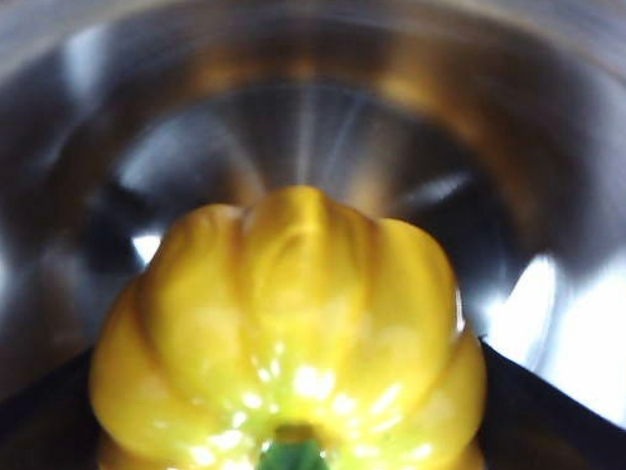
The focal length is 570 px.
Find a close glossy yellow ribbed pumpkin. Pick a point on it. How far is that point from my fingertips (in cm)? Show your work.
Where the fingertips would meet: pixel (290, 361), depth ≈ 12.3 cm
Close glossy yellow ribbed pumpkin: pixel (289, 352), depth ≈ 9.0 cm
Ahead = object depth − fingertip depth = 9.0 − 12.3 = -3.3 cm
Right of the fingertips ≈ 0.0 cm
Down from the fingertips ≈ -0.9 cm
Straight-line distance = √(ahead² + right² + down²) = √((-3.3)² + 0.0² + (-0.9)²) = 3.4 cm
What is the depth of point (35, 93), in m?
0.122
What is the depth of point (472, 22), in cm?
12.3
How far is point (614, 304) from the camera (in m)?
0.143
